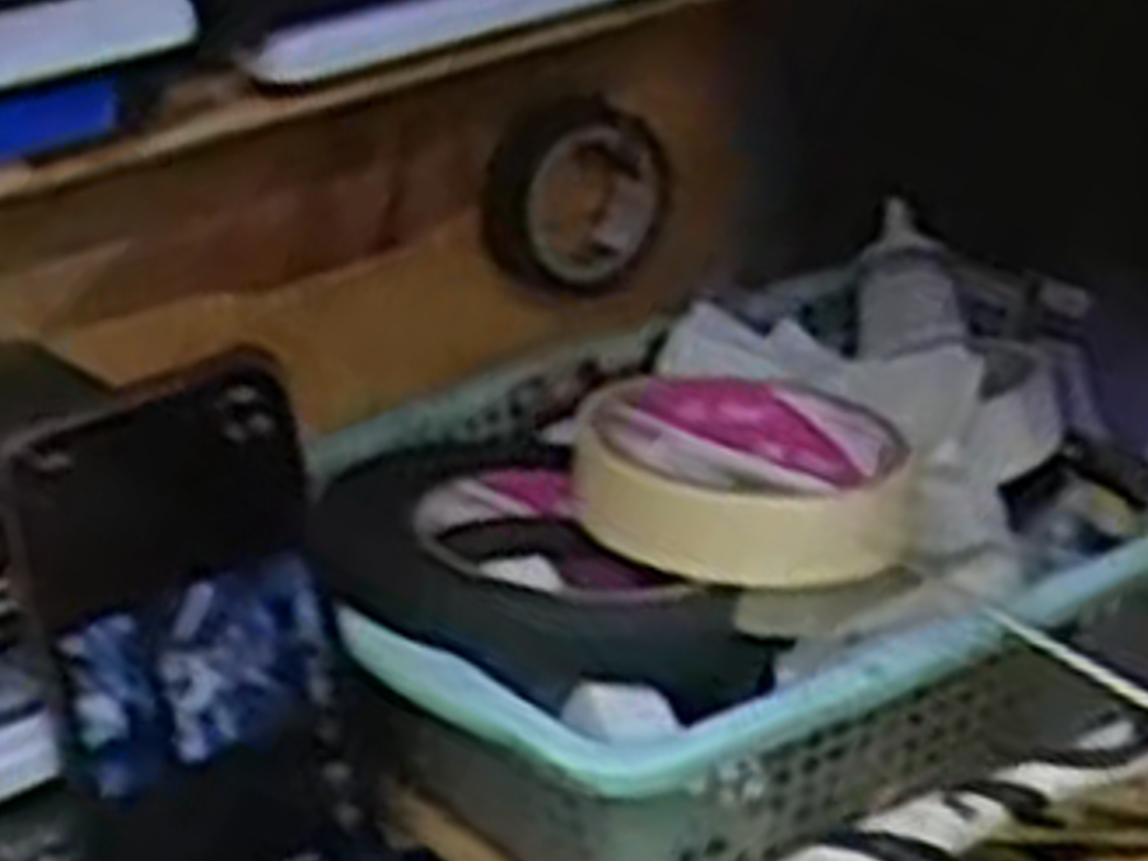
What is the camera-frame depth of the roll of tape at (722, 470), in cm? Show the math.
Edge pixels: (571, 470), (916, 498)
Actual span across the line of sight ≈ 9.2 cm
Apparent span = √((916 - 571)² + (498 - 470)²) = 346 px
Focal length ≈ 2520 px
Distance from the camera = focal length · actual span / apparent span = 2520 · 9.2 / 346 = 67.0 cm
